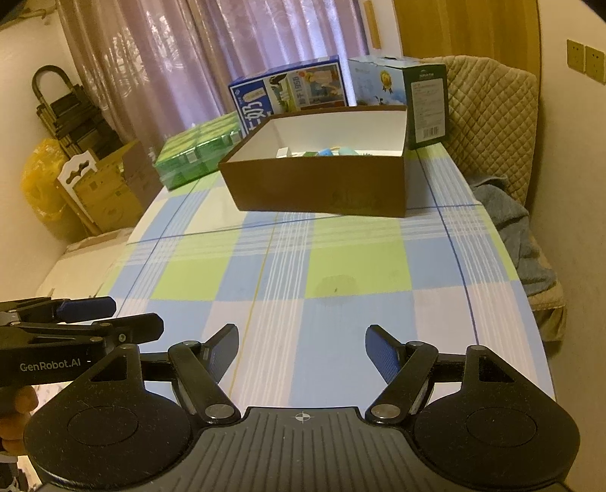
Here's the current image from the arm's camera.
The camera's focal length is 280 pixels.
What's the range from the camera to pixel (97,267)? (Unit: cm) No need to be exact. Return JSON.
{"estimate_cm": 112}
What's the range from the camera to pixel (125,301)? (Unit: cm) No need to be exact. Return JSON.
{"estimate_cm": 48}
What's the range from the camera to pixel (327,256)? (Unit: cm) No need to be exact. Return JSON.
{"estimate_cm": 44}
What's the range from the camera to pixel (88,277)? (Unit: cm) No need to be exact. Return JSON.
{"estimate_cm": 108}
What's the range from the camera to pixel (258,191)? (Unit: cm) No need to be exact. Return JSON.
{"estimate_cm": 52}
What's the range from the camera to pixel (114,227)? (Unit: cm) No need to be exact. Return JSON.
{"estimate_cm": 130}
